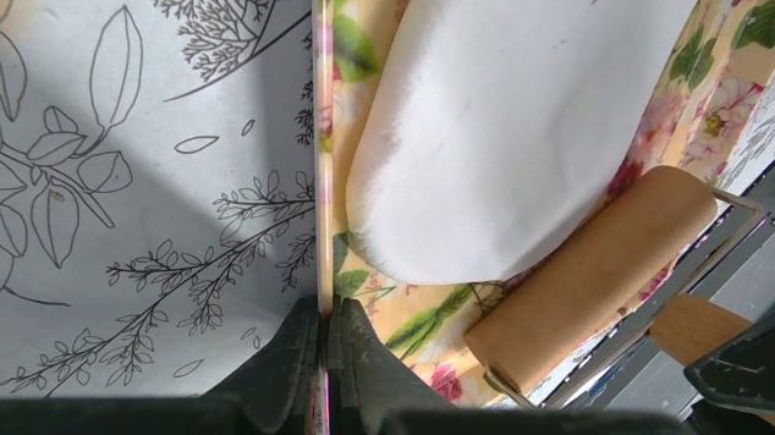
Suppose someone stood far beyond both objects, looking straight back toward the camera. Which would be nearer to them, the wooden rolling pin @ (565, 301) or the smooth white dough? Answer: the wooden rolling pin
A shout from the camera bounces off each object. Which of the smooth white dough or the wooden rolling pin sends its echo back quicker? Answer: the smooth white dough
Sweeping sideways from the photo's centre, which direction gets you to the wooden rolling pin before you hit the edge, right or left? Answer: right
